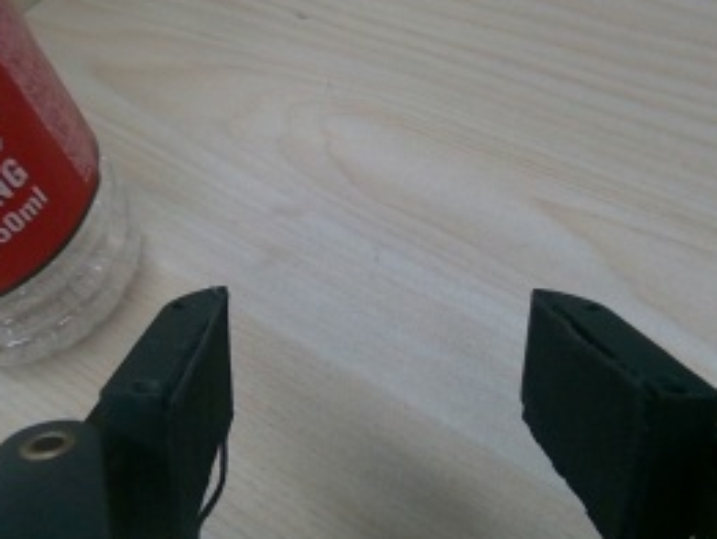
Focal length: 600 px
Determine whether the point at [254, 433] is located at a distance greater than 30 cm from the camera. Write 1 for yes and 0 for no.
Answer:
0
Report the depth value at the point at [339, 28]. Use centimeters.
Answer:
About 21.3 cm from the camera.
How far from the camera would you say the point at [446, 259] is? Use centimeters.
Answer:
Roughly 15.9 cm from the viewpoint.
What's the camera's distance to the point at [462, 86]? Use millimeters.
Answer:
Close to 194 mm.
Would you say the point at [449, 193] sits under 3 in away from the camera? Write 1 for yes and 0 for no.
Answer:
0
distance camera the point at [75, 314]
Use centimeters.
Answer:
13.7 cm from the camera.
